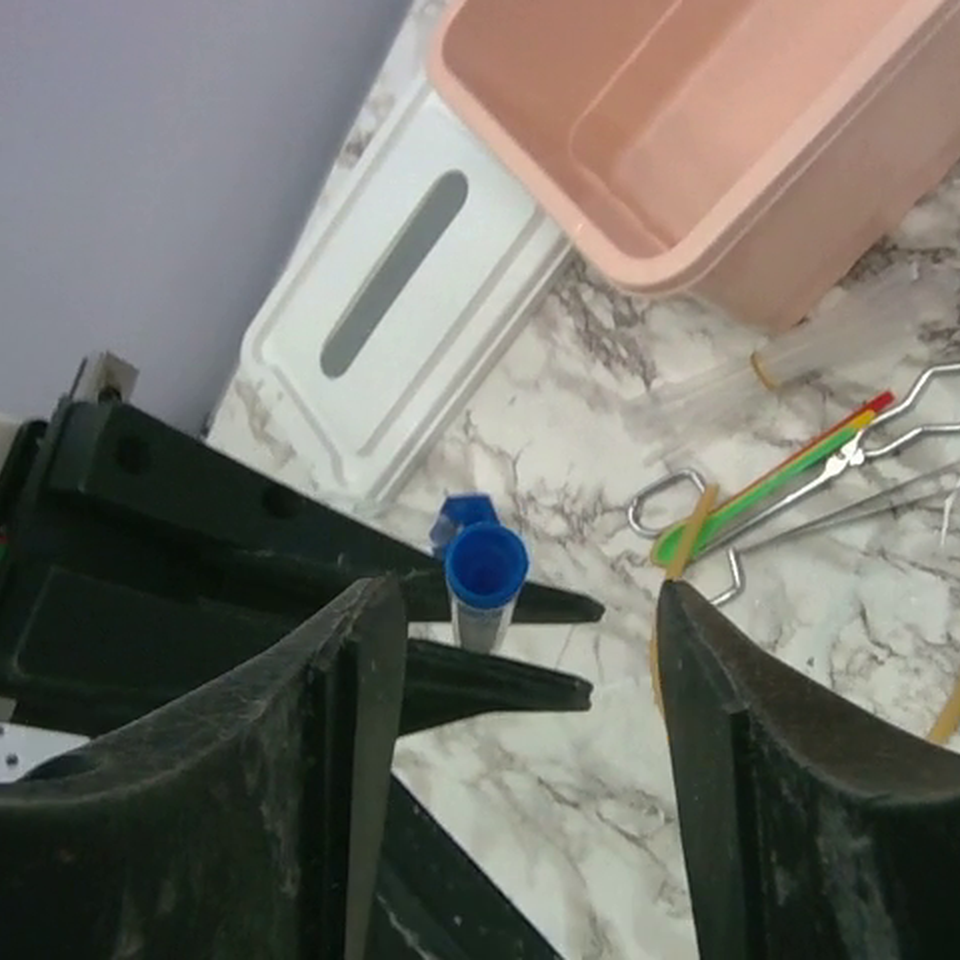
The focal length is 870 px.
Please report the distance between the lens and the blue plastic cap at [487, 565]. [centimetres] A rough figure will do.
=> 14 cm
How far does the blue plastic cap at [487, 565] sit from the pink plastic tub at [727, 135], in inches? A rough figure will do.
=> 16 in
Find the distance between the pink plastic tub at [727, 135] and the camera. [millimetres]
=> 489 mm
